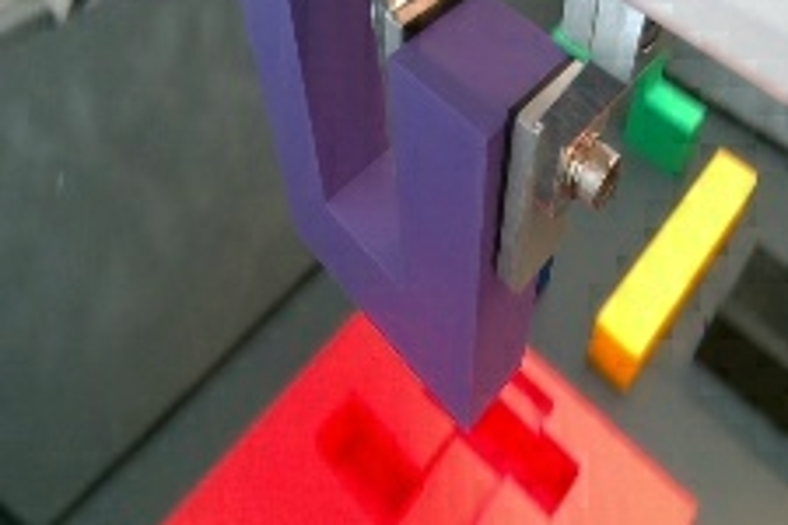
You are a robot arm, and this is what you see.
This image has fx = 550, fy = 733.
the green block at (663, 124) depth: 20 in
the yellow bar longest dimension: 8 in
